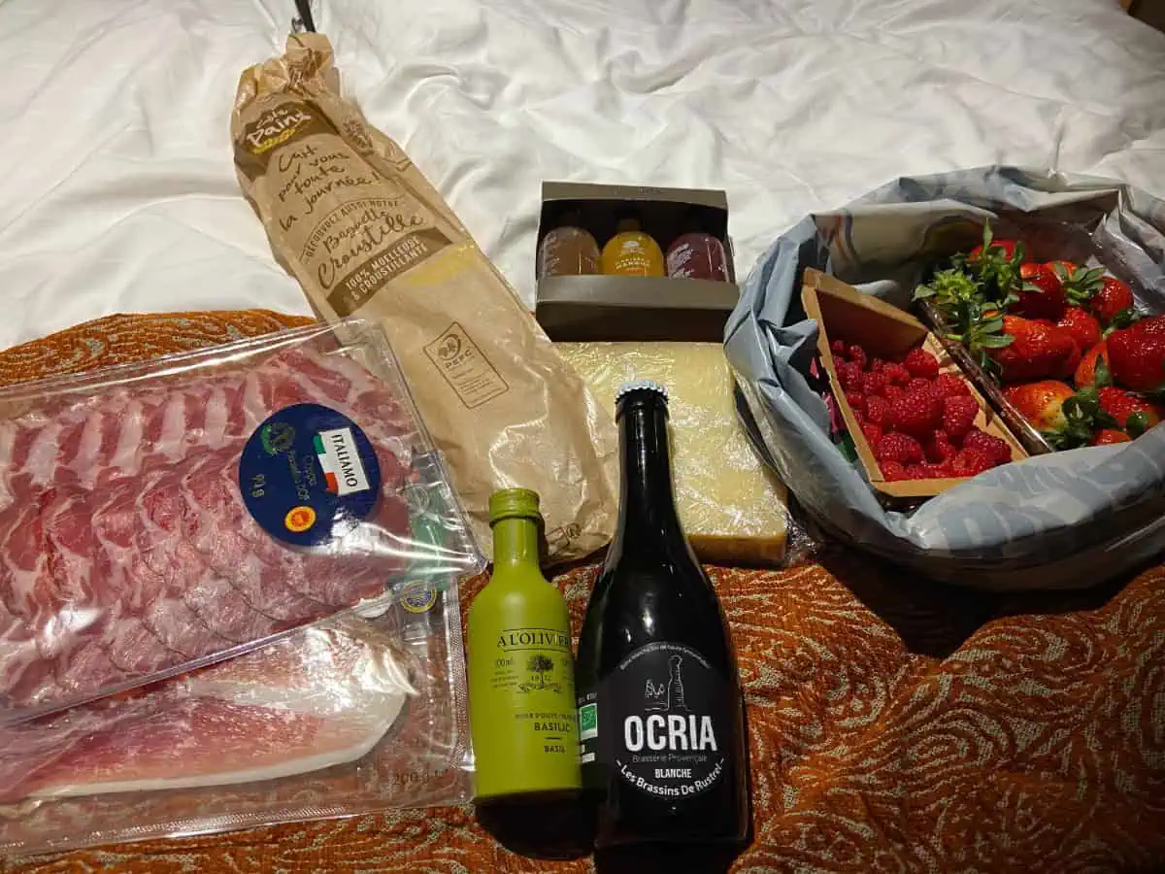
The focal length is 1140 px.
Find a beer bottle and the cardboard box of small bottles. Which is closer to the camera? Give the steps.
Beer bottle: pixel (656, 666), depth: about 54.7 cm
Cardboard box of small bottles: pixel (633, 263), depth: about 71.4 cm
Comparison: 54.7 < 71.4
Closer to the camera: beer bottle
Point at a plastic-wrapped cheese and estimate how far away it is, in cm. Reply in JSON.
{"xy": [699, 445], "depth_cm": 67.4}
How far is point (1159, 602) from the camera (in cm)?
60.4
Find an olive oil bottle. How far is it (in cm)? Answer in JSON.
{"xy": [519, 665], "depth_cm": 55.8}
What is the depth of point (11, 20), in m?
0.84
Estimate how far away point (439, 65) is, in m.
0.82
